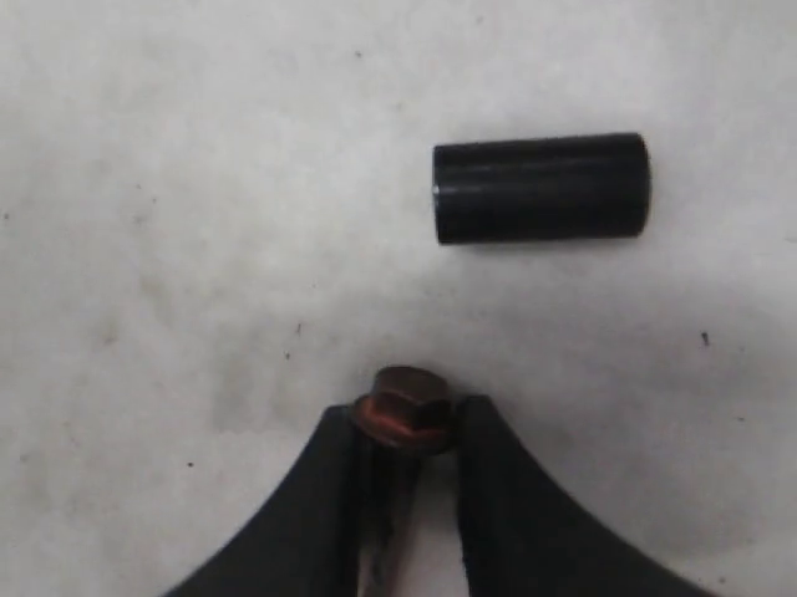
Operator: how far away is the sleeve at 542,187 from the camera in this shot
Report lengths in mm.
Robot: Roughly 100 mm from the viewpoint.
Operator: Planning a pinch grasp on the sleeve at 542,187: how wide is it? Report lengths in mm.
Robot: I'd say 17 mm.
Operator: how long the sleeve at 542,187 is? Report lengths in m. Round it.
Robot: Somewhere around 0.03 m.
